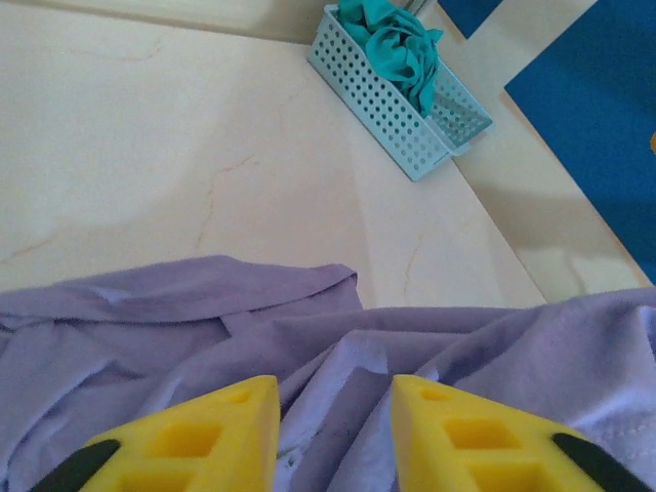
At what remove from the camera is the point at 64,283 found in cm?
30.3

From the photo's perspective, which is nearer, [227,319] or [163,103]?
[227,319]

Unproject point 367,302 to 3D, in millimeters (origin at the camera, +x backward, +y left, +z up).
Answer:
(-461, -44, -66)

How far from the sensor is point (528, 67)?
0.655 m

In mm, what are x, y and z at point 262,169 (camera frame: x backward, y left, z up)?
(-477, 78, 90)

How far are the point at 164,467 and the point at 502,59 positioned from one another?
0.780 metres

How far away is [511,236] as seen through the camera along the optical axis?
73.6 centimetres

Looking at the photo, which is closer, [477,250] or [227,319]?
[227,319]

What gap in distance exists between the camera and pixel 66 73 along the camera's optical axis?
0.401m

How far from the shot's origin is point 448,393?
0.262ft

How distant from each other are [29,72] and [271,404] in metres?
0.448

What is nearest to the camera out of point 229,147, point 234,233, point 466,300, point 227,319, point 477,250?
point 227,319

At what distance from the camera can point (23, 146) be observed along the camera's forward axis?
34.5cm

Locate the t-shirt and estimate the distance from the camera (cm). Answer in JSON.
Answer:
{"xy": [186, 309], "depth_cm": 33.2}

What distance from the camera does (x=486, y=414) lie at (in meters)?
0.071

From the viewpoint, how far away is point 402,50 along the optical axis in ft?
1.857

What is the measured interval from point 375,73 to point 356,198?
190mm

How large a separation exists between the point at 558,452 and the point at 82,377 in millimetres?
282
